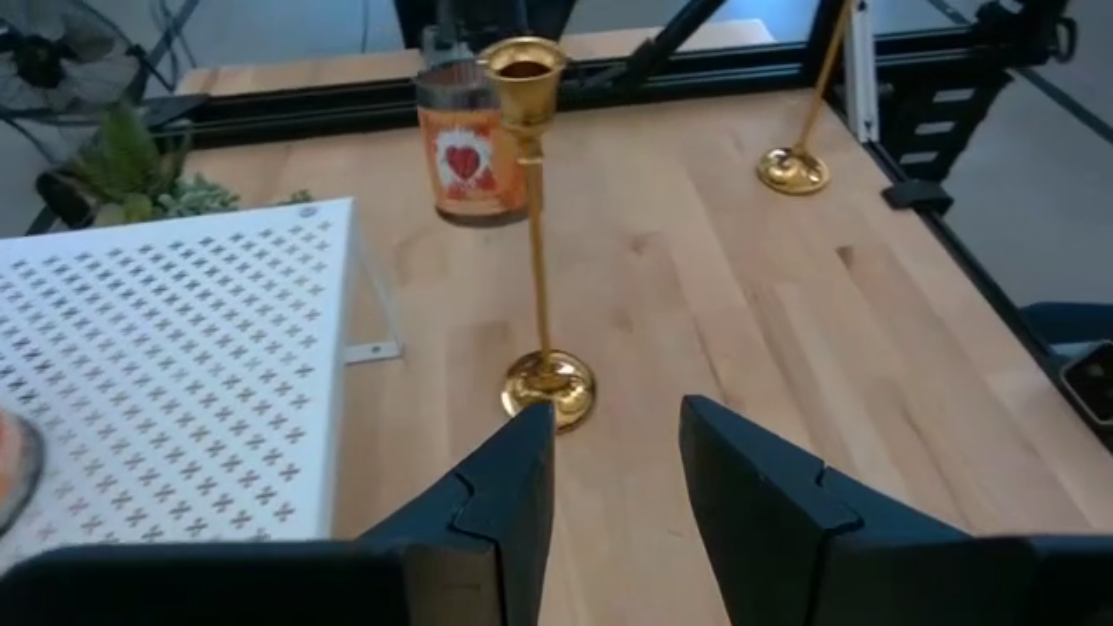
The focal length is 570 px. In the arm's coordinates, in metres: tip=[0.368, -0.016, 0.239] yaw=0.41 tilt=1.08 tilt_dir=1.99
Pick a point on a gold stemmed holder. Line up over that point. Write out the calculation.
Gold stemmed holder: at (550, 376)
Going straight down, the gripper lands: below the picture
Error right in the picture ≈ -0.024 m
Error up in the picture ≈ 0.165 m
Picture right, in the arm's axes = (cos(yaw), sin(yaw)) = (cos(0.41), sin(0.41)) = (0.917, 0.399)
Picture up, in the arm's axes = (-sin(yaw), cos(yaw)) = (-0.399, 0.917)
Move = error right × picture right + error up × picture up = -0.024 × (0.917, 0.399) + 0.165 × (-0.399, 0.917) = (-0.088, 0.142) m
Goal = tip + move = (0.368, -0.016) + (-0.088, 0.142) = (0.280, 0.126) m
Length of the move = √((-0.088)² + 0.142²) = 0.167 m
Lined up already (within 0.02 m)? 0.167 ≥ 0.02, so no
